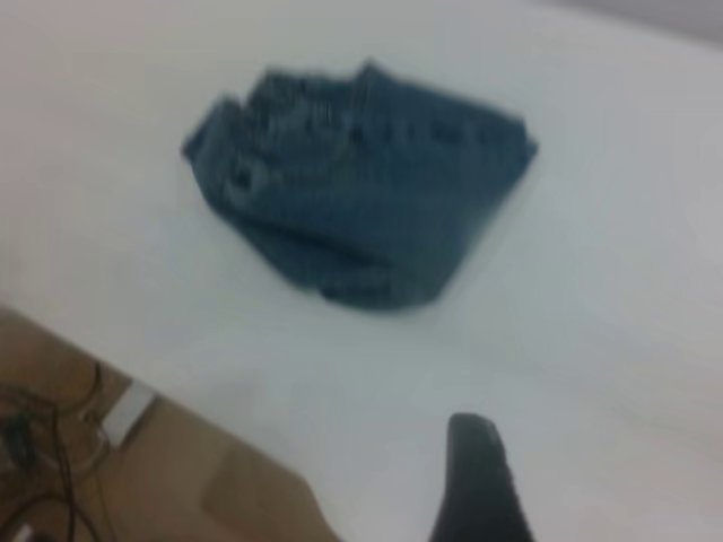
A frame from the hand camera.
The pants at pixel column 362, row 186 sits 61 cm from the camera.
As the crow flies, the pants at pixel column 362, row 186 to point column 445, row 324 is 15 cm.
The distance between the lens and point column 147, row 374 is 56 cm.
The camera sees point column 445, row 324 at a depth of 55 cm.
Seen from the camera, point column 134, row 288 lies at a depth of 61 cm.
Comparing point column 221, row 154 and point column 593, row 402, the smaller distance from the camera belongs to point column 593, row 402.
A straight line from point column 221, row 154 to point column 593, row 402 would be 38 cm long.
